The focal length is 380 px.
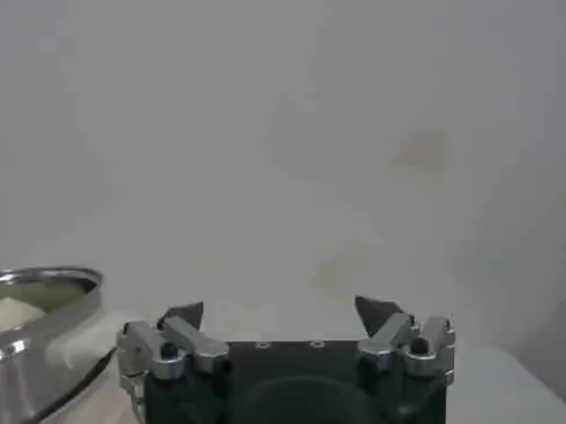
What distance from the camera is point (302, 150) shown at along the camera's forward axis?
58.9cm

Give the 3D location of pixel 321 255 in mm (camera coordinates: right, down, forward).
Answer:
(60, 69, 608)

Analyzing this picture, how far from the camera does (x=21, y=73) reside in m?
0.617

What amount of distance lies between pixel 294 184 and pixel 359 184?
10.0 centimetres

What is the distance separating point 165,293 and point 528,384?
1.806 ft

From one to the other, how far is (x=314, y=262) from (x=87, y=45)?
513 millimetres

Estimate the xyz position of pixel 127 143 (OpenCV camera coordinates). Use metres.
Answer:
(-0.259, -0.114, 0.611)

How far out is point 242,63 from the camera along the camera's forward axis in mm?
579

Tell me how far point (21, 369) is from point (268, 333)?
41.8 cm

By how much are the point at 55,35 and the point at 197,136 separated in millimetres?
296

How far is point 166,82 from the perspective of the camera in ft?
1.944

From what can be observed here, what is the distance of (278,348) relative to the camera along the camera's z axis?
5.29 inches

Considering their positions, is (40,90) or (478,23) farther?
(40,90)

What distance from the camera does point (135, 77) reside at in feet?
1.959

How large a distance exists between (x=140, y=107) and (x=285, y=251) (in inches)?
13.10

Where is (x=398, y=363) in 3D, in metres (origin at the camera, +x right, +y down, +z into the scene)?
(0.039, 0.051, 0.129)

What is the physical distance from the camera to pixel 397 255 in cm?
60.3

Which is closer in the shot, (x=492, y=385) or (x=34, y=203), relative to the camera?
(x=492, y=385)

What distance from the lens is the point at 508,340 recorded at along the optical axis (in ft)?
2.010

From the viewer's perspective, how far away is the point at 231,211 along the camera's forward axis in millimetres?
610

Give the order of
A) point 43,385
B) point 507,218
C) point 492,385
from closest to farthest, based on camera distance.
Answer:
point 43,385
point 492,385
point 507,218

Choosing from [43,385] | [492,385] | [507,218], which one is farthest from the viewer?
[507,218]
